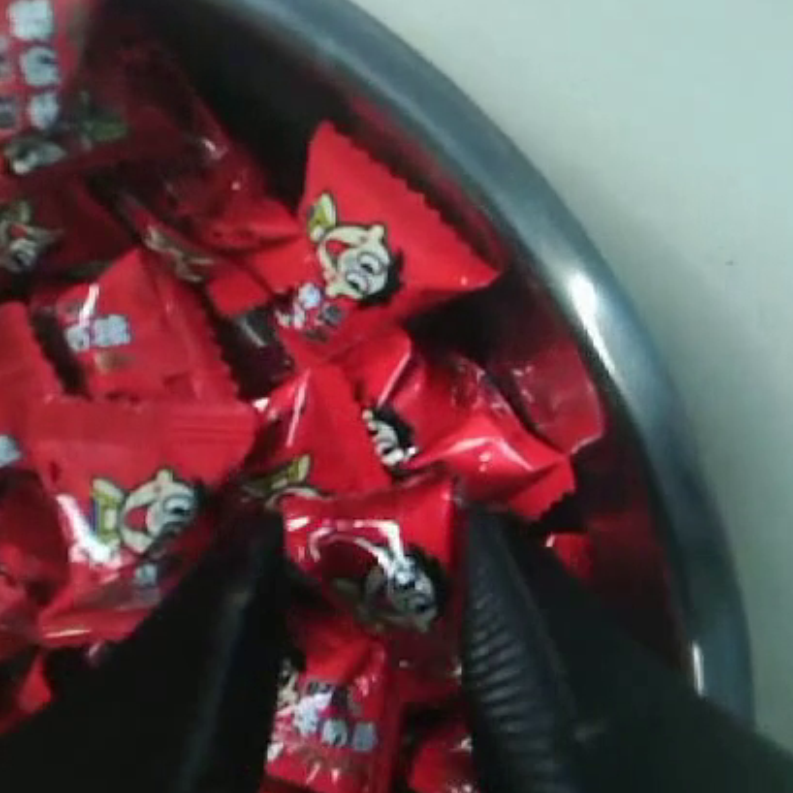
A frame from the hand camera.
Q1. Along the gripper's pointing direction, how far is the fingertip plane from the red candy @ (386, 253)?
A1. 2.2 centimeters

Q2. Within 2 centimeters, is the end effector aimed at the red candy @ (386, 253)?
A2. No

